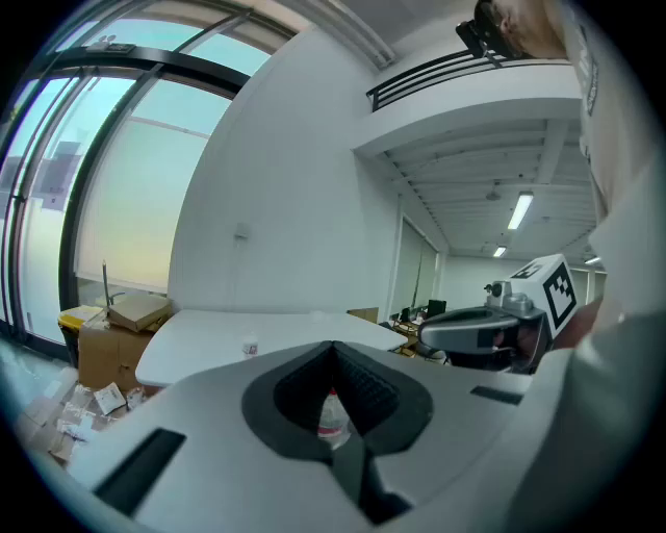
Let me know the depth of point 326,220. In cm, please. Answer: 128.3 cm or so.
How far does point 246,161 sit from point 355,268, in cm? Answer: That's roughly 128.7 cm.
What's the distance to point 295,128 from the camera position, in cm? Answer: It's about 98.5 cm away.
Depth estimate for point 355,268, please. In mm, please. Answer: It's roughly 1583 mm from the lens.
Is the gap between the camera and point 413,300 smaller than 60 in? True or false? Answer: False.
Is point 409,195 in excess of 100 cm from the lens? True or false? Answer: True.
